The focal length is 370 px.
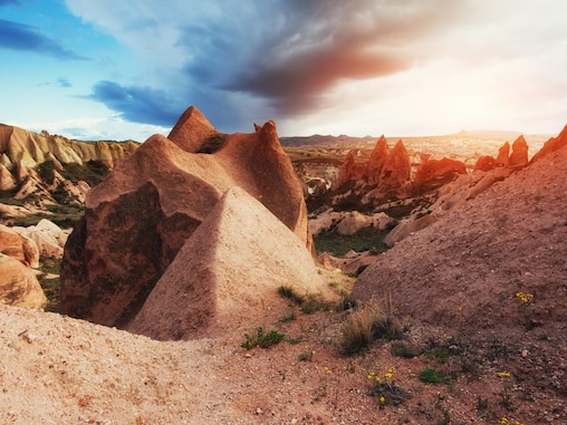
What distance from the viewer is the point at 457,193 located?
40.9 metres

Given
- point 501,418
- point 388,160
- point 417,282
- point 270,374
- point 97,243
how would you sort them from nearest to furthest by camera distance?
point 501,418 < point 270,374 < point 417,282 < point 97,243 < point 388,160

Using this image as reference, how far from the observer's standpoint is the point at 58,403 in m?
4.98

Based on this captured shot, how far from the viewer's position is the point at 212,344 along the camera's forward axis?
26.3 ft

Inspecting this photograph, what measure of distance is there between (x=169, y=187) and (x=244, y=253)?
6481 millimetres

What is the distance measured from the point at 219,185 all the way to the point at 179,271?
6931 mm

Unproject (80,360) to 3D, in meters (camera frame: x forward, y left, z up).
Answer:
(5.96, 3.22, -2.36)

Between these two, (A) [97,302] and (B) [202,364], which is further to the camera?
(A) [97,302]

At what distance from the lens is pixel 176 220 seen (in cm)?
1598

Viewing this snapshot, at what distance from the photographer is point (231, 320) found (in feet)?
30.4

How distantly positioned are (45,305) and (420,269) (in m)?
21.6

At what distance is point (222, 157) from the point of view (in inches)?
813

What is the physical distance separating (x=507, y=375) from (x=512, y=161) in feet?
147

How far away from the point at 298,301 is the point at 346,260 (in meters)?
18.5

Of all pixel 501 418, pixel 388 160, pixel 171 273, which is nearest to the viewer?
pixel 501 418

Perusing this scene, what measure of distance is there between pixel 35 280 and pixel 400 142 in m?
53.8

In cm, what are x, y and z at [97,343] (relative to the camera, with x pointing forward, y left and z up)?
(667, 331, -232)

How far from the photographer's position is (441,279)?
9484 mm

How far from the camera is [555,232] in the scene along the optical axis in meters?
8.69

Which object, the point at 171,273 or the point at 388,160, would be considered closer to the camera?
the point at 171,273

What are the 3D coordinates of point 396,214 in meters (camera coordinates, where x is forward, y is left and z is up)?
(53.12, -16.15, -0.31)

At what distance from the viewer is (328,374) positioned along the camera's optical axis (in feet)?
21.1

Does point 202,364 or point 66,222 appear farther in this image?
point 66,222
